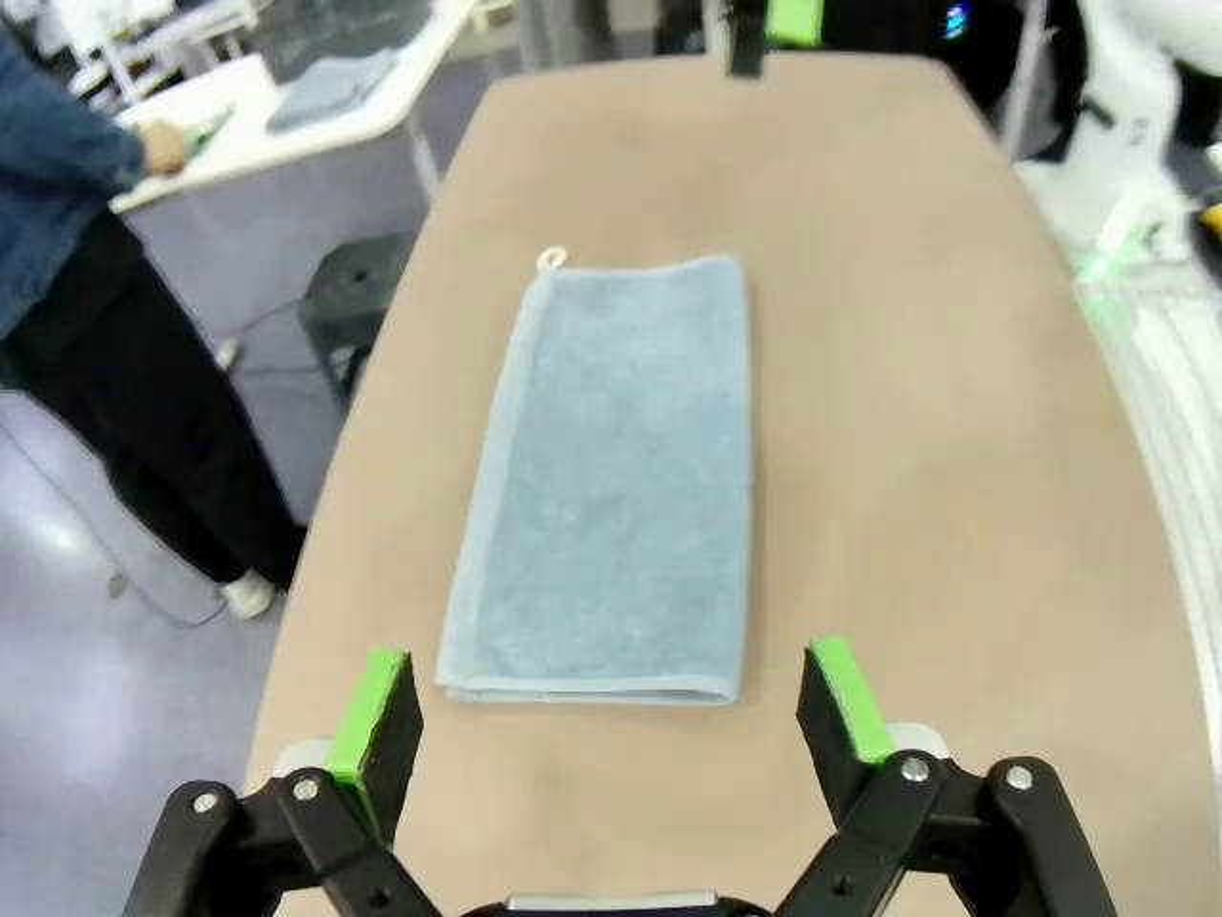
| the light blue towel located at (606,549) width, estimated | 18.0 centimeters. |
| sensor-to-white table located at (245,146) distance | 89.4 centimeters. |
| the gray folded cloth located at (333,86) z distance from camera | 84.5 centimeters. |
